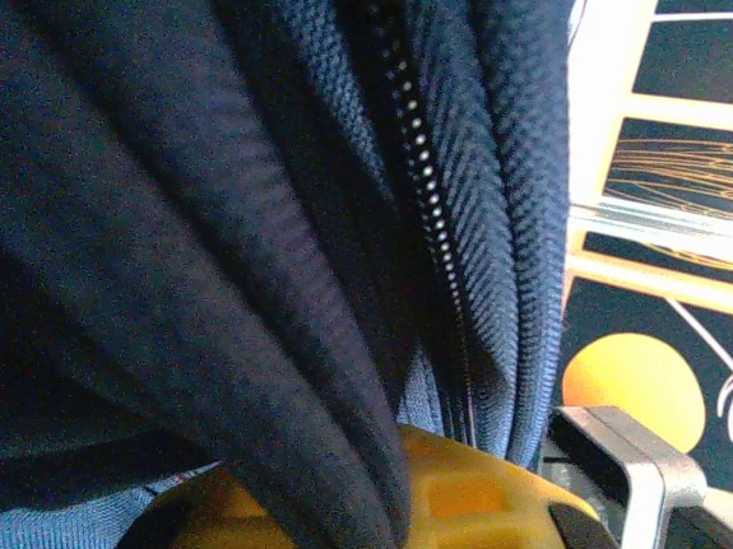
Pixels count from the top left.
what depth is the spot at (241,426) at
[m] 0.05 metres
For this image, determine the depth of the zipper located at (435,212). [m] 0.08 metres
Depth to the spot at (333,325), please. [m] 0.06 metres
